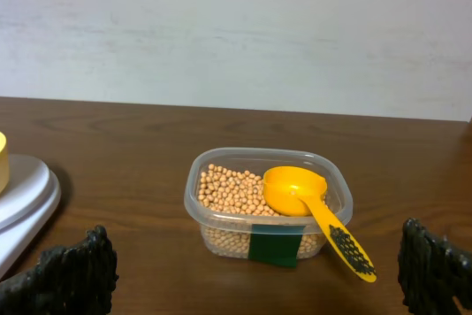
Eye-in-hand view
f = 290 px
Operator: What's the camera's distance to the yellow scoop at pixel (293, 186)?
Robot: 11.3 inches
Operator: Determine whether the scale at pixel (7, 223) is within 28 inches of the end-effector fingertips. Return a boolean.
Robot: true
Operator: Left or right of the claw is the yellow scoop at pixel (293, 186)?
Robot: right
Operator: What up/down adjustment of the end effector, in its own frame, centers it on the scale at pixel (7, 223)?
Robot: down by 3.9 inches
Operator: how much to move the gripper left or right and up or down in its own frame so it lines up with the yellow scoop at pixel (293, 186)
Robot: right by 1.6 inches; down by 3.0 inches
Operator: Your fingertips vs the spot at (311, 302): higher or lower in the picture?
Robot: higher
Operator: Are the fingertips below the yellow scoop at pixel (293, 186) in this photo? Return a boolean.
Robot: true
